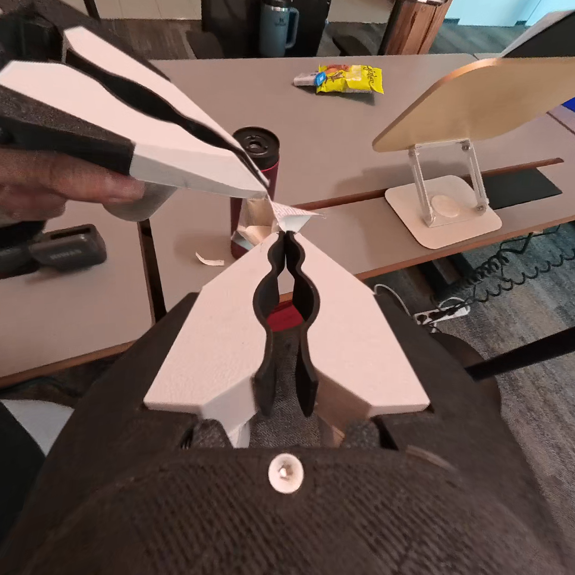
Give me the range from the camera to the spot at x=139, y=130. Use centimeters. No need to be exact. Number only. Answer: 11
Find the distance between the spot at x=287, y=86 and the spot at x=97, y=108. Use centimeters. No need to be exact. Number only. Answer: 85
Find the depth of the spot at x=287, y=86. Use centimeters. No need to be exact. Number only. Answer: 79
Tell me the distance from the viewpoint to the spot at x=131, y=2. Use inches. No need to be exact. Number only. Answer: 96
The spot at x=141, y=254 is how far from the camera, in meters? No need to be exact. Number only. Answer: 0.51
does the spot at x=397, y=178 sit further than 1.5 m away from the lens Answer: no
